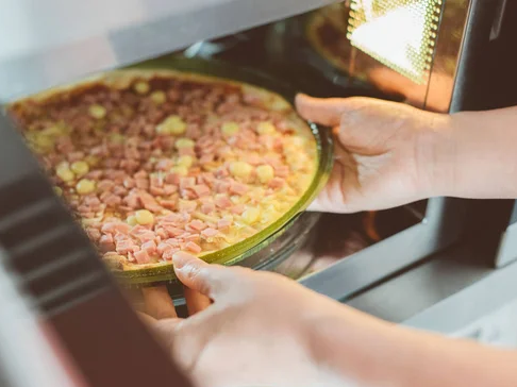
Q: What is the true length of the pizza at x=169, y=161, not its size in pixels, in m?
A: I make the pizza at x=169, y=161 about 0.250 meters.
